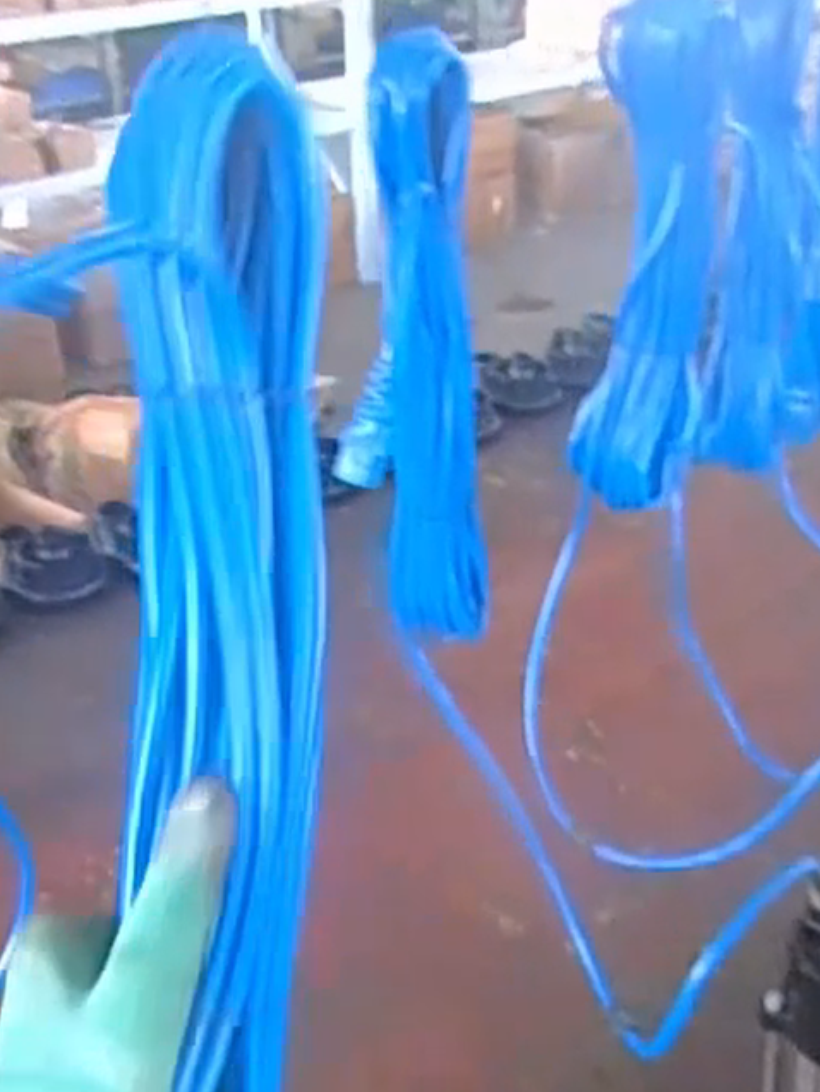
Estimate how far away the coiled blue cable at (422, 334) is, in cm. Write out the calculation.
Edge pixels: (414, 30), (437, 635)
Actual span ≈ 34.8 cm
Span in the image = √((437 - 414)² + (635 - 30)²) = 605 px
Focal length ≈ 1280 px
Depth = focal length × actual span / span in the image = 1280 × 34.8 / 605 = 73.6 cm
